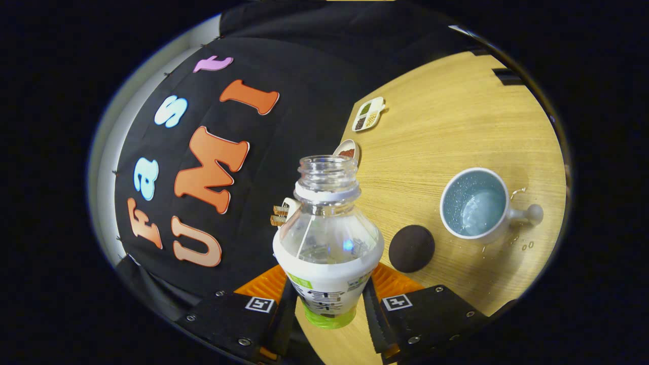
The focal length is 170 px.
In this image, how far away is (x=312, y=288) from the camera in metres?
0.075

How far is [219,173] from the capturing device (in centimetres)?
56.6

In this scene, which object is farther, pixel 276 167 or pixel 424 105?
pixel 276 167

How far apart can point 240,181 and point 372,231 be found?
639 mm

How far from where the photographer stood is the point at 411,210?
275 mm

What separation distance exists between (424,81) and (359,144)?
0.333 m

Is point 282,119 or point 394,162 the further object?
point 282,119

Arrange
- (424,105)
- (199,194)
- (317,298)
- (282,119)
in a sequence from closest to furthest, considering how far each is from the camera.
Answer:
(317,298) → (424,105) → (199,194) → (282,119)

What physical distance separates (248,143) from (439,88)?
70.1 cm

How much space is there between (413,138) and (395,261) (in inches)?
11.80

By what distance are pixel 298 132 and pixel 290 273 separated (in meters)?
0.697

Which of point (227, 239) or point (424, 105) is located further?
point (227, 239)

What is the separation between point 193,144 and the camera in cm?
51.3

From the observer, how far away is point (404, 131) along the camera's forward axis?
359 millimetres

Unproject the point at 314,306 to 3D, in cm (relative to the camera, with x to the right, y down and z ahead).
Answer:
(-1.1, 10.3, 9.5)

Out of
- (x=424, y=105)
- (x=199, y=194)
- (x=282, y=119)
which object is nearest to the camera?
(x=424, y=105)

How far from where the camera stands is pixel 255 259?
2.055 feet

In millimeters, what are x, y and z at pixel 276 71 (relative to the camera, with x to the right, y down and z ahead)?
(-272, -703, 618)

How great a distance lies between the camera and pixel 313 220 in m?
0.081

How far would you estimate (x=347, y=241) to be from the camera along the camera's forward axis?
0.077 m

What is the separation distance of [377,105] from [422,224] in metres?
0.487

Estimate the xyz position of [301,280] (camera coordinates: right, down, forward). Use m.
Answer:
(-0.014, 0.055, 0.074)

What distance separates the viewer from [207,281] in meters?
0.536
